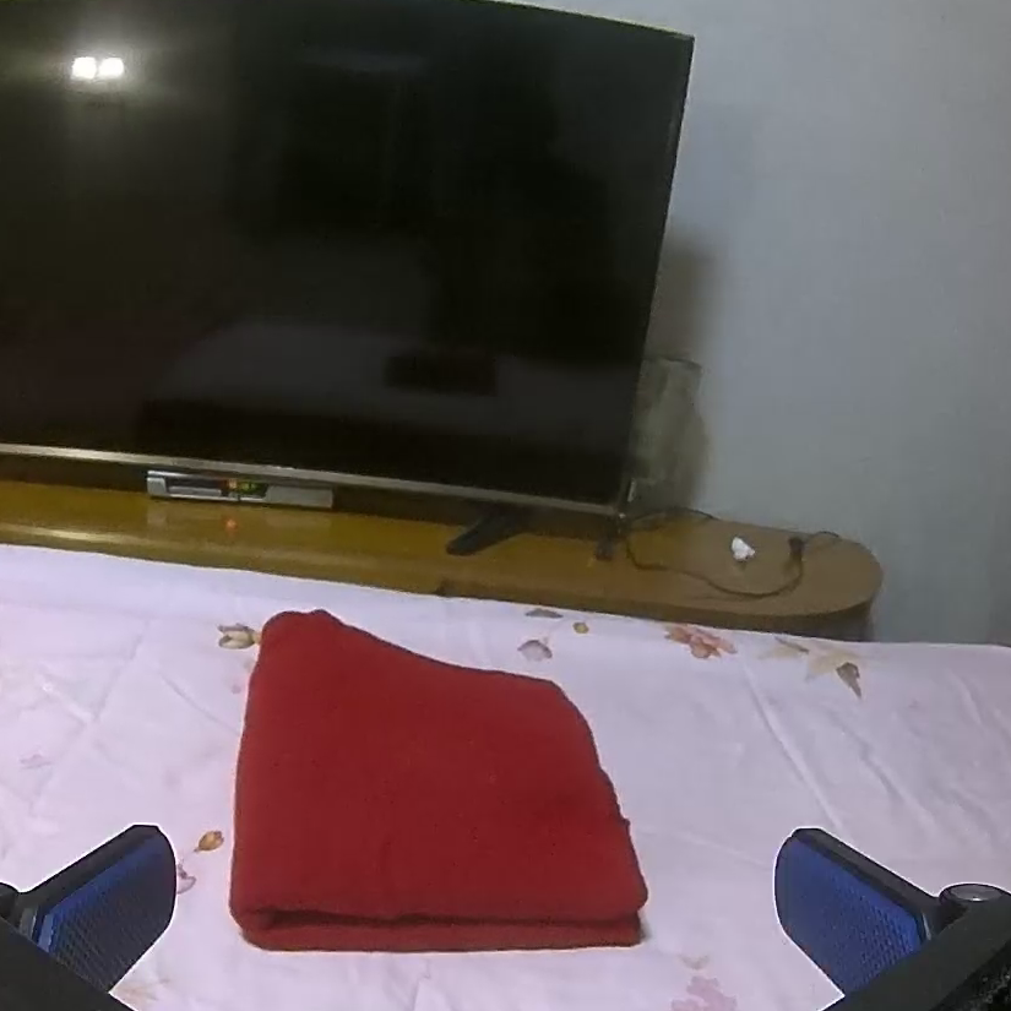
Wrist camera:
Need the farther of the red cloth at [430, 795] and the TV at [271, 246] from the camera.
The TV is more distant.
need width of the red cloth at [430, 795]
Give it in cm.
I'd put it at 21.6 centimeters.
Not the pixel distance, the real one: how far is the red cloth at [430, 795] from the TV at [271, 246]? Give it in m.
Straight line: 0.876 meters.
